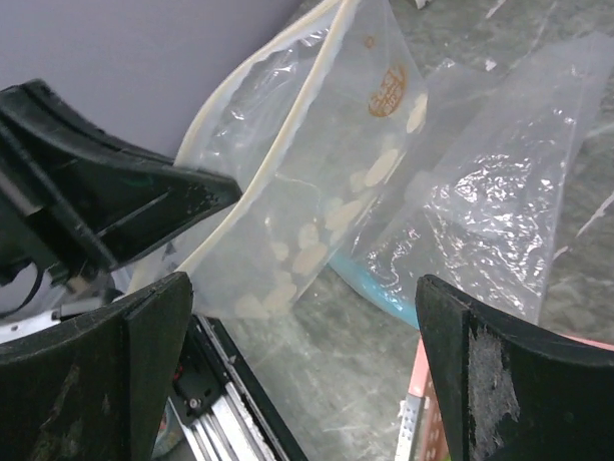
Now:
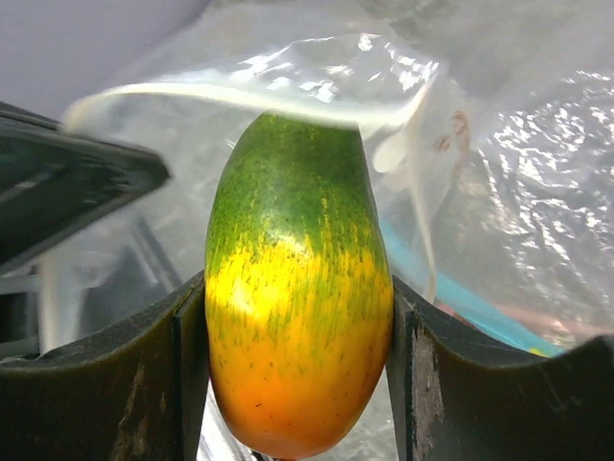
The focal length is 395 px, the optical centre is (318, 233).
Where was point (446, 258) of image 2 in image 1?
hidden
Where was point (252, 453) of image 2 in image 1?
[275, 458]
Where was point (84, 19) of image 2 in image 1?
[138, 92]
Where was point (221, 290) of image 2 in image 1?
moved
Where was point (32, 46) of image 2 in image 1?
[96, 114]
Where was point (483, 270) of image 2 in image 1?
hidden
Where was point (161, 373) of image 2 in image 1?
on the gripper
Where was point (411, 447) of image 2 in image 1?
on the gripper
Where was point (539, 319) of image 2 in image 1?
hidden
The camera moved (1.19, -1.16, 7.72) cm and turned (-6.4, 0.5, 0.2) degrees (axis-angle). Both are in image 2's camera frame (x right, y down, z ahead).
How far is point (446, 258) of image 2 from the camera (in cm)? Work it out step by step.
Match in image 1: hidden, so can't triangulate
Depth by eye ~ 31.1 cm
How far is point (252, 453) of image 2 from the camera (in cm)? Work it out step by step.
Match in image 1: (275, 458)
Lens distortion: small
With the camera's turn undone = (275, 458) rotated by (6.4, -0.5, -0.2) degrees = (275, 403)
Parallax in y = 403 - 453 = -50 px
Pixels from centre = 403 - 233 = 170 px
Depth = (focal length * move down - pixels from centre * move ahead) / parallax = (395 * (-1.16) - 170 * 7.72) / (-50) = (-458.2 - 1312.4) / (-50) = -1770.6 / (-50) = 35.4 cm
